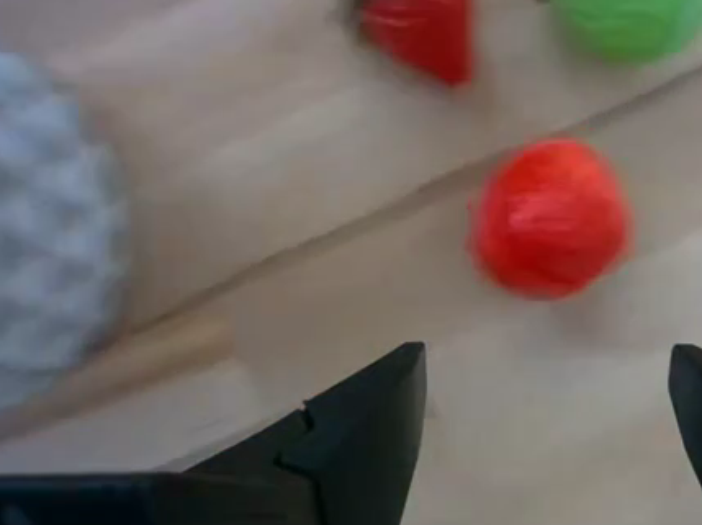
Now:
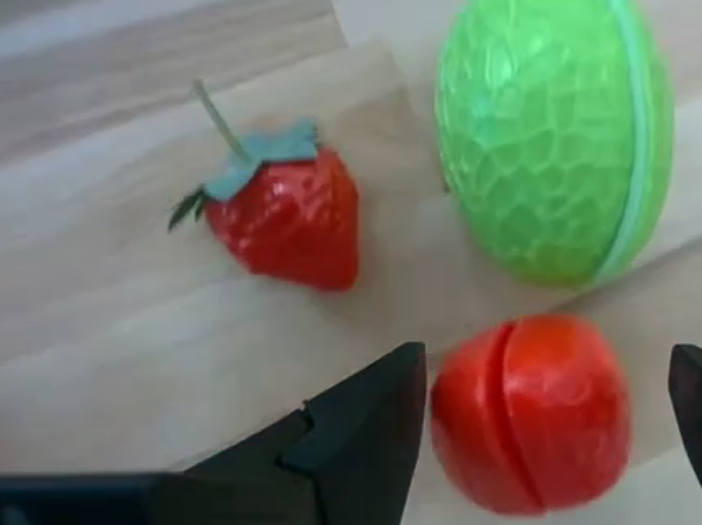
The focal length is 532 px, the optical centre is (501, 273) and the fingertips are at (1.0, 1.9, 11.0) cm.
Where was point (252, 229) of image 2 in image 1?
[403, 11]
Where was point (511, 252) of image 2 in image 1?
[598, 21]
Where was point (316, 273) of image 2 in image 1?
[441, 61]
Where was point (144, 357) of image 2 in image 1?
[303, 148]
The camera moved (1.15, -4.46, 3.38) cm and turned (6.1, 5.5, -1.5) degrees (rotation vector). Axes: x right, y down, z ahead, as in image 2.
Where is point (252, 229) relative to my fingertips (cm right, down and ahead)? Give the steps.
Same point in image 1: (403, 11)
Lens distortion: small
Without the rotation = (403, 11) rotated by (-6.1, -5.5, 1.5) degrees = (361, 70)
Shift in y = 70 − 229 = -159 px
Pixels from centre = 70 − 273 = -203 px
Depth = (focal length × move down − pixels from centre × move ahead) ÷ shift = (532 × (-4.46) − (-203) × 3.38) ÷ (-159) = (-2372.72 − (-686.14)) ÷ (-159) = -1686.58 ÷ (-159) = 10.6 cm
Right of the camera = (x − centre x) × depth ÷ focal length = (252 − 501) × 10.6 ÷ 532 = -5.0 cm
Down from the camera = (y − centre y) × depth ÷ focal length = (229 − 273) × 10.6 ÷ 532 = -0.9 cm
From the fingertips = (right, down, depth) − fingertips = (-5.0, -0.9, 10.6) − (1.0, 1.9, 11.0) = (-6.0, -2.8, -0.4) cm
Is that point where the fingertips would close? no
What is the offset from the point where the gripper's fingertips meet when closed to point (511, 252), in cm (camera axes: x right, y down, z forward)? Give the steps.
Same point in image 1: (598, 21)
Lens distortion: small
Without the rotation = (598, 21) rotated by (-6.1, -5.5, 1.5) degrees = (548, 92)
Shift in y = 92 − 252 = -160 px
Pixels from centre = 92 − 273 = -181 px
Depth = (focal length × move down − pixels from centre × move ahead) ÷ shift = (532 × (-4.46) − (-181) × 3.38) ÷ (-160) = (-2372.72 − (-611.78)) ÷ (-160) = -1760.94 ÷ (-160) = 11.0 cm
Right of the camera = (x − centre x) × depth ÷ focal length = (511 − 501) × 11.0 ÷ 532 = 0.2 cm
Down from the camera = (y − centre y) × depth ÷ focal length = (252 − 273) × 11.0 ÷ 532 = -0.4 cm
From the fingertips = (right, down, depth) − fingertips = (0.2, -0.4, 11.0) − (1.0, 1.9, 11.0) = (-0.8, -2.3, 0.0) cm
Is that point where the fingertips would close? no
